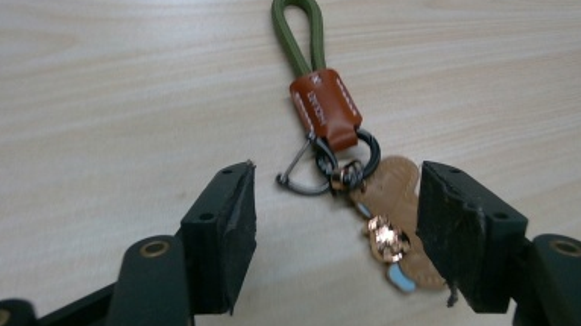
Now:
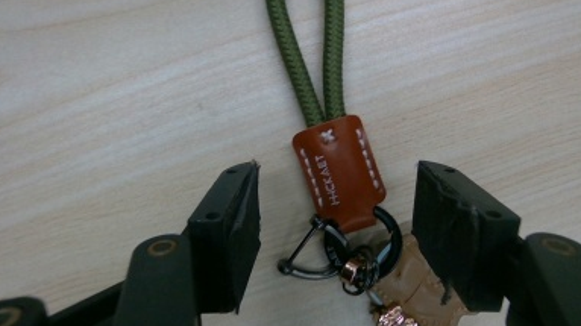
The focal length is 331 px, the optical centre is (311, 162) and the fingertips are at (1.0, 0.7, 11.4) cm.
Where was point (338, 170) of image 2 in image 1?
[325, 101]
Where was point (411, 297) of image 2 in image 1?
[394, 208]
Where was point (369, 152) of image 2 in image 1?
[347, 93]
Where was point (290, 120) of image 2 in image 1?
[286, 82]
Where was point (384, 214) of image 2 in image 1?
[365, 132]
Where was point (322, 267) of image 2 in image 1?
[315, 186]
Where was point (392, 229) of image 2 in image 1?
[371, 144]
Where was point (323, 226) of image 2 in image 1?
[315, 139]
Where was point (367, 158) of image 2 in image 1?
[346, 97]
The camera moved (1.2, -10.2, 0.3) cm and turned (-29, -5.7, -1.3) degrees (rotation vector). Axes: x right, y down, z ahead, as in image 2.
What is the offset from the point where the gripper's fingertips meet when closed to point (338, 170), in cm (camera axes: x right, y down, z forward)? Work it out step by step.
In image 1: (325, 101)
Lens distortion: small
Corrected for the turn = (325, 101) rotated by (29, 5.7, 1.3) degrees = (372, -112)
Parallax in y = -112 - 170 = -282 px
Pixels from centre = -112 - 162 = -274 px
Depth = (focal length * move down - pixels from centre * move ahead) / parallax = (331 * (-10.2) - (-274) * 0.3) / (-282) = (-3376.2 - (-82.2)) / (-282) = -3294 / (-282) = 11.7 cm
Right of the camera = (x - centre x) * depth / focal length = (338 - 311) * 11.7 / 331 = 1.0 cm
Down from the camera = (y - centre y) * depth / focal length = (170 - 162) * 11.7 / 331 = 0.3 cm
Offset = (right, down, depth) - fingertips = (1.0, 0.3, 11.7) - (1.0, 0.7, 11.4) = (0.0, -0.4, 0.3) cm
Is that point where the fingertips would close? yes
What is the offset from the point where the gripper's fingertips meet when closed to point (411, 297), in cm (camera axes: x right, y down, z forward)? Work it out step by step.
In image 1: (394, 208)
Lens distortion: small
Corrected for the turn = (394, 208) rotated by (29, 5.7, 1.3) degrees = (438, 35)
Parallax in y = 35 - 297 = -262 px
Pixels from centre = 35 - 162 = -127 px
Depth = (focal length * move down - pixels from centre * move ahead) / parallax = (331 * (-10.2) - (-127) * 0.3) / (-262) = (-3376.2 - (-38.1)) / (-262) = -3338.1 / (-262) = 12.7 cm
Right of the camera = (x - centre x) * depth / focal length = (411 - 311) * 12.7 / 331 = 3.8 cm
Down from the camera = (y - centre y) * depth / focal length = (297 - 162) * 12.7 / 331 = 5.2 cm
Offset = (right, down, depth) - fingertips = (3.8, 5.2, 12.7) - (1.0, 0.7, 11.4) = (2.8, 4.5, 1.3) cm
Is that point where the fingertips would close? no
